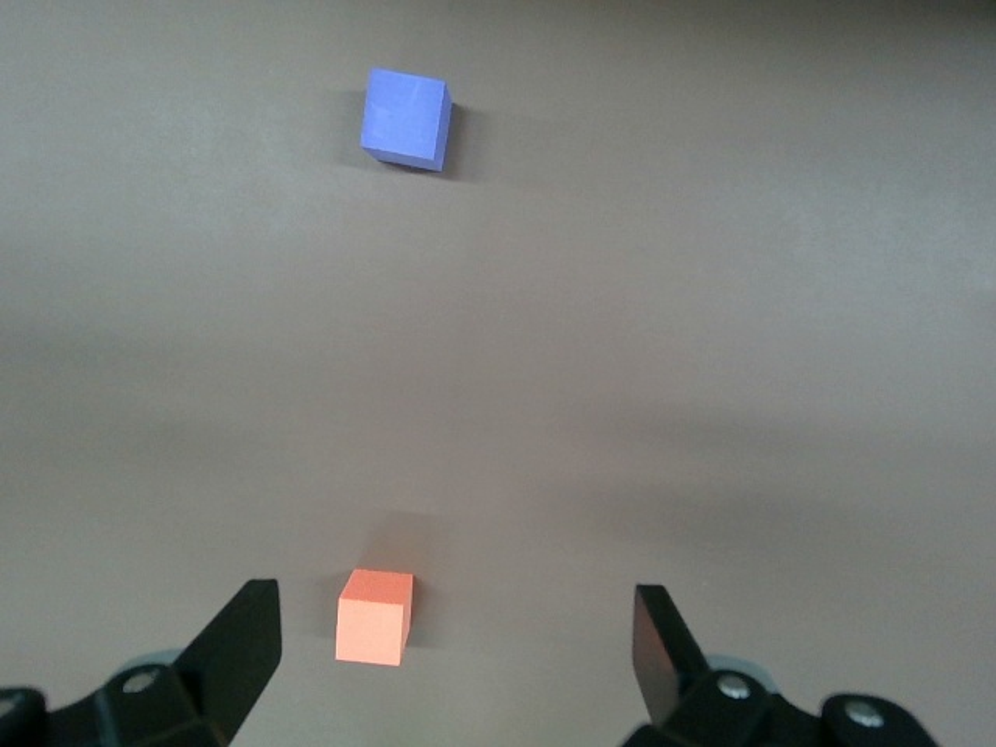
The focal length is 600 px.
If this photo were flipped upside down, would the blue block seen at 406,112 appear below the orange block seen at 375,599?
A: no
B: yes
B
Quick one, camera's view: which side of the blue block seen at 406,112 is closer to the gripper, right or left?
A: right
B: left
A
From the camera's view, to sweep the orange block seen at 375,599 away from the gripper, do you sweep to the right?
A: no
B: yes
A
